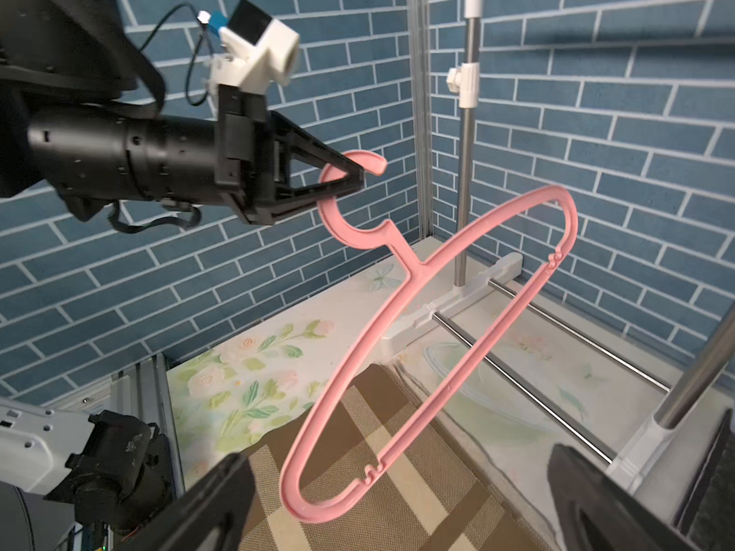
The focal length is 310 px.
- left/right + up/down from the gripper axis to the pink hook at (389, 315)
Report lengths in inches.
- It's 0.2 in to the left and 2.3 in down in the gripper's frame.
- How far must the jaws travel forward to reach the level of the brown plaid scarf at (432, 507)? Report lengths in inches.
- It's 6.7 in.
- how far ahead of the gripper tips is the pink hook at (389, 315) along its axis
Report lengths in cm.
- Estimated 17.1 cm.
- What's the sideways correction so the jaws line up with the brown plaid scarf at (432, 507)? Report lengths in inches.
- 1.9 in to the right, roughly.
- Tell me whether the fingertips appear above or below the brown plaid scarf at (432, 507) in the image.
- In the image, the fingertips are above the brown plaid scarf at (432, 507).
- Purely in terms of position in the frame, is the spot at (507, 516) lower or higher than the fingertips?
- The spot at (507, 516) is lower in the frame.
